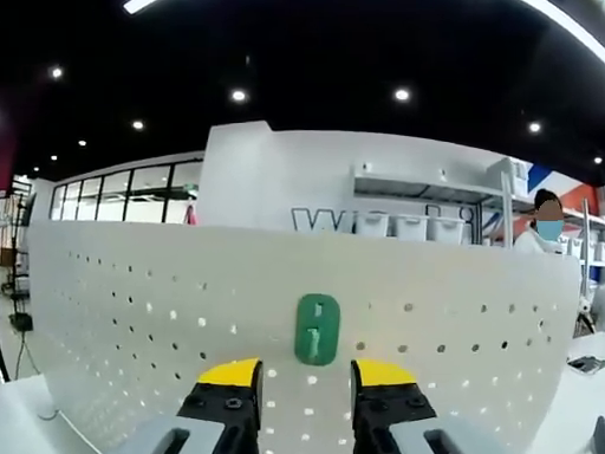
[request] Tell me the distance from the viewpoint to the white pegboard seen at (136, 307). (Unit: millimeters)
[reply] roughly 162 mm
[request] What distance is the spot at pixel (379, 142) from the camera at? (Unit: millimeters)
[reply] roughly 2640 mm
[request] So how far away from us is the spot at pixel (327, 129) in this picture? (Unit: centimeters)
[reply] roughly 282.0 cm
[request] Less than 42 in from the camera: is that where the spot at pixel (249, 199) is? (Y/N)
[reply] N
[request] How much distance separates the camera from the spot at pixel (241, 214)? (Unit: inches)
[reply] roughly 100.2 in
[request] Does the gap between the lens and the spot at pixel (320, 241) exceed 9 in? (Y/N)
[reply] N
